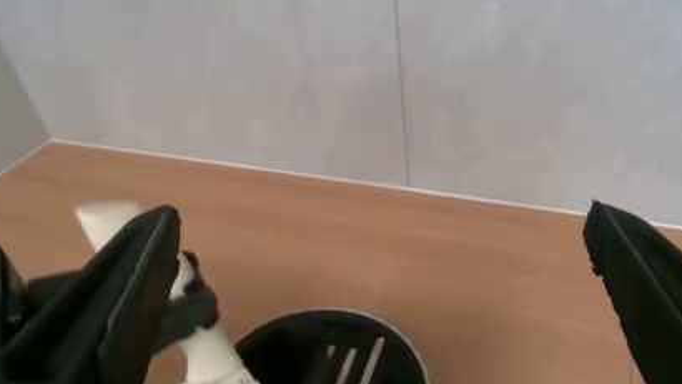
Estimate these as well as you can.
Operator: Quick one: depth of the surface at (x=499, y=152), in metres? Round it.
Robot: 0.71 m
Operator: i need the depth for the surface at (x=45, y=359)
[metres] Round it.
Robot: 0.08 m
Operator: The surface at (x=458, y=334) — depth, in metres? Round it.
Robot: 0.61 m
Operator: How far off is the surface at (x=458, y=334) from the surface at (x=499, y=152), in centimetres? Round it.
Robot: 25 cm
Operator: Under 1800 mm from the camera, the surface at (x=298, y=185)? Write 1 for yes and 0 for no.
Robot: 1
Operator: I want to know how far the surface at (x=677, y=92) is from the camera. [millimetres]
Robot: 572 mm
